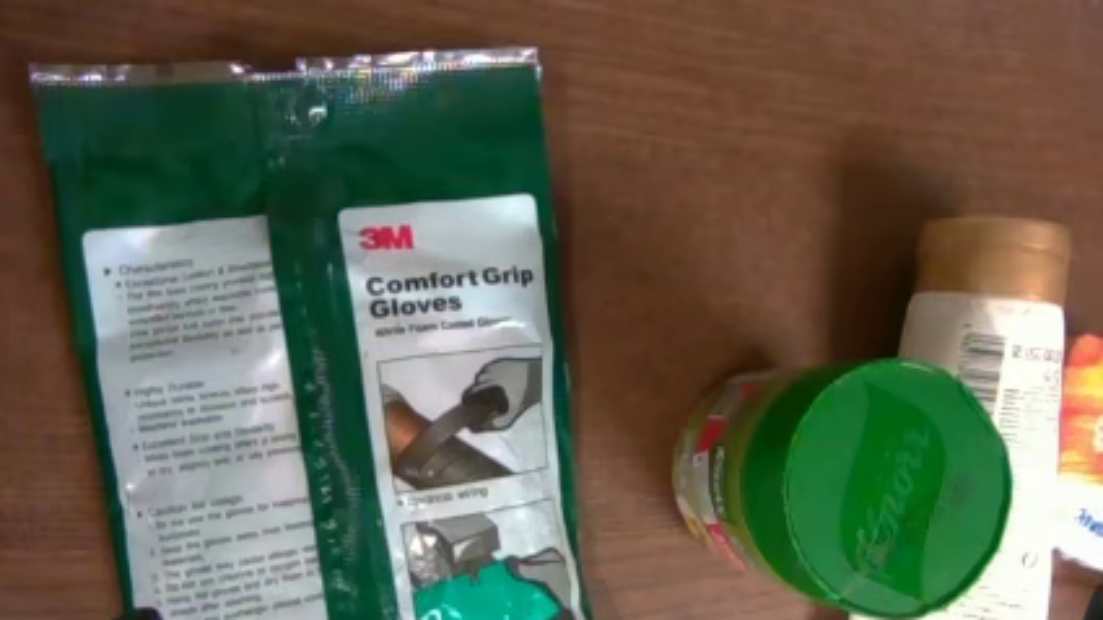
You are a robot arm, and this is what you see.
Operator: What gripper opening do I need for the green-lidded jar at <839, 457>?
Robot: 59 millimetres
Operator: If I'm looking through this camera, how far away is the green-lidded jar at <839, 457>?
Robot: 208 millimetres
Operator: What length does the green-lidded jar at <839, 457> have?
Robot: 96 millimetres
